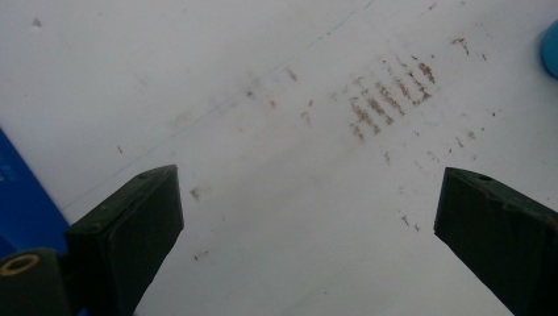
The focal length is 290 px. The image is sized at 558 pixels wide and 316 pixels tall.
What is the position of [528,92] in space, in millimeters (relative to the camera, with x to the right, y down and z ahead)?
(179, -47, 203)

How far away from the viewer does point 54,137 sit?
18.8cm

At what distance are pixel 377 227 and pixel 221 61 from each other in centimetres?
15.5

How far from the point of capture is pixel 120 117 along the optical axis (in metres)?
0.19

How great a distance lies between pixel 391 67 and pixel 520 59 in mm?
95

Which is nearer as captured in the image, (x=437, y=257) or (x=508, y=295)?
(x=508, y=295)

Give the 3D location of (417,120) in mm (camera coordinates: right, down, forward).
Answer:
(97, -27, 199)

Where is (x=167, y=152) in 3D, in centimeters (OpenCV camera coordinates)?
(-7.5, -0.4, 19.1)

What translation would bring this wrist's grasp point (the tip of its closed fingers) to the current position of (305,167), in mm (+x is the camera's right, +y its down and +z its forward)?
(8, -1, 81)

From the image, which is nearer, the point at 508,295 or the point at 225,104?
the point at 508,295

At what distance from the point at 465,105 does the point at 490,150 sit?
3.6 centimetres

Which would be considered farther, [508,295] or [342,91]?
[342,91]

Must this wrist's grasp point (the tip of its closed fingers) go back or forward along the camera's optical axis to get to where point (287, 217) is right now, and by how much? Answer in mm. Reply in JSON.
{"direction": "forward", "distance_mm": 79}

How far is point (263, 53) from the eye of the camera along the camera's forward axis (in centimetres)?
19.6

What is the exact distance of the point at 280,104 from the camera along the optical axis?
0.640ft

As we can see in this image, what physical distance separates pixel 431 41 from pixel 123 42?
8.42 inches

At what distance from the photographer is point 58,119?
0.19 metres

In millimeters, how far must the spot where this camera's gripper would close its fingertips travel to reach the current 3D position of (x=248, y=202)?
87

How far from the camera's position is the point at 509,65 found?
0.20m

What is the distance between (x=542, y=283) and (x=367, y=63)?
0.17m

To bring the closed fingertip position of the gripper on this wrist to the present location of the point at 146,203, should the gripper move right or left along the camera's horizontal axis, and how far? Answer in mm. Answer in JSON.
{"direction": "left", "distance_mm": 44}

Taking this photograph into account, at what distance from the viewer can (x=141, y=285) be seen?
71 millimetres

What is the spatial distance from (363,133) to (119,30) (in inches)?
7.12

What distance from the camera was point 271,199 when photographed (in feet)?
0.63

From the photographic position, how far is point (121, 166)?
0.620ft
